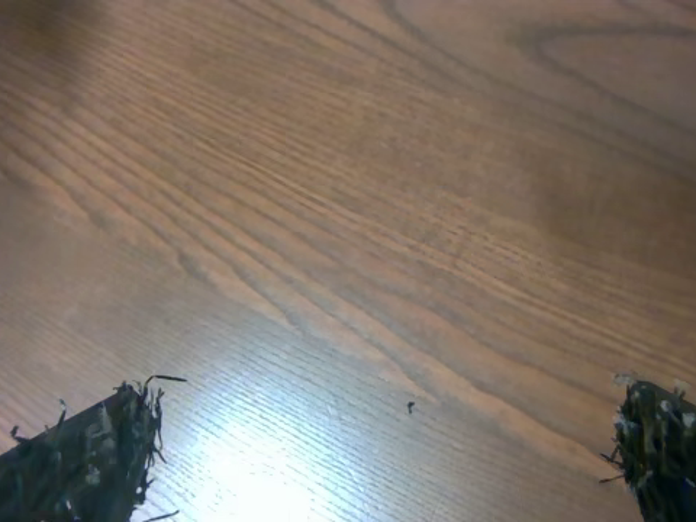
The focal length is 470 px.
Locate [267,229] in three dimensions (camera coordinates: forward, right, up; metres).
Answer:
(0.334, -0.056, 0.022)

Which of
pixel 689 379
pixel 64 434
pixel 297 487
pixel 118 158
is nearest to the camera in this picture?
pixel 64 434

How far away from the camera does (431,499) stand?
293mm

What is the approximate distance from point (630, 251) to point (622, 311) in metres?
0.037

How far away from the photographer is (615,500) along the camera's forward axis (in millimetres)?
270

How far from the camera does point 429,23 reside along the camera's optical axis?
1.063 feet

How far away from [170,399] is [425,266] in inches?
7.89

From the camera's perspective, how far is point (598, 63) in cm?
29.8

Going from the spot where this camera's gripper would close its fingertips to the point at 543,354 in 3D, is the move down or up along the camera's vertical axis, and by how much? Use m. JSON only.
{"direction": "down", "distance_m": 0.024}

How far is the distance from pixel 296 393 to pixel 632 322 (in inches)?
8.61

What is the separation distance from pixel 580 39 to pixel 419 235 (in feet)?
0.553

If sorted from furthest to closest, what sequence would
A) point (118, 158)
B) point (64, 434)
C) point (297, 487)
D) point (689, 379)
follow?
1. point (118, 158)
2. point (297, 487)
3. point (689, 379)
4. point (64, 434)

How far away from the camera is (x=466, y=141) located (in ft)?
1.020

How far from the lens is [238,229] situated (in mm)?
338

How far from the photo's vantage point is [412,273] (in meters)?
0.310

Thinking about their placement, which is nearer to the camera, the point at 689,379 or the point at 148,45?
the point at 689,379

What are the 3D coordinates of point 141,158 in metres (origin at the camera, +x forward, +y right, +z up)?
(0.360, -0.154, 0.077)

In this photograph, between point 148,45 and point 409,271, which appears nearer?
point 409,271

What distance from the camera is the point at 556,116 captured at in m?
0.300

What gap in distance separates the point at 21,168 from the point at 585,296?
427 mm

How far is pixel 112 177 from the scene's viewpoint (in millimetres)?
364

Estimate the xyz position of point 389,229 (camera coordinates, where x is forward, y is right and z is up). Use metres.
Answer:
(0.316, 0.028, 0.021)

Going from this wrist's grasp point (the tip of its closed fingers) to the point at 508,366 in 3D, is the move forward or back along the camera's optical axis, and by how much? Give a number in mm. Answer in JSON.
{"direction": "forward", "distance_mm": 196}

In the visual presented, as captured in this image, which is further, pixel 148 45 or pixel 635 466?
pixel 148 45

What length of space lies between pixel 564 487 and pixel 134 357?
0.300m

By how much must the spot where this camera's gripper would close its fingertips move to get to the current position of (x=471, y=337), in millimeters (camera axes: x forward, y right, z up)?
(203, 74, -14)

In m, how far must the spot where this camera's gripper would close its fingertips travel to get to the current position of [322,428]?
0.231
